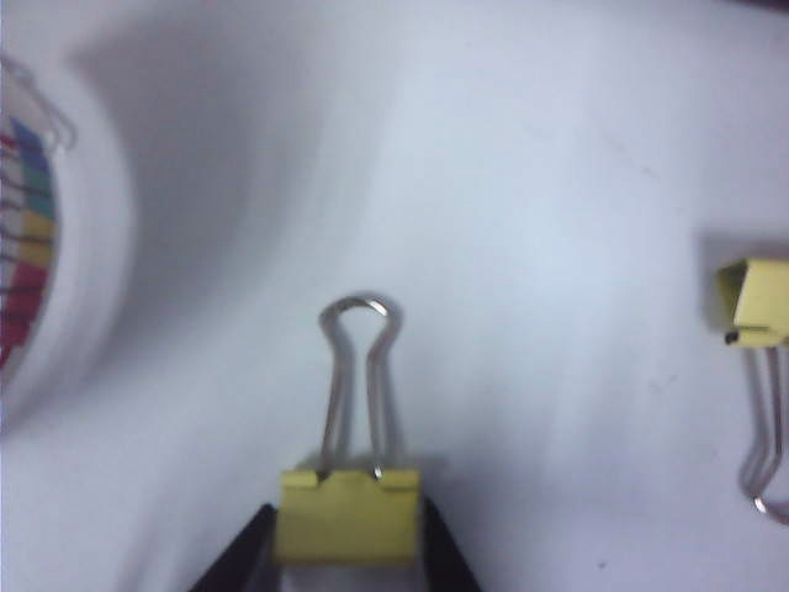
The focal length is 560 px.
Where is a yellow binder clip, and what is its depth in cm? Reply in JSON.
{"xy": [340, 517], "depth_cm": 9.1}
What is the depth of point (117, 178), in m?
0.10
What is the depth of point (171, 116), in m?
0.10
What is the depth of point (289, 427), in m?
0.10
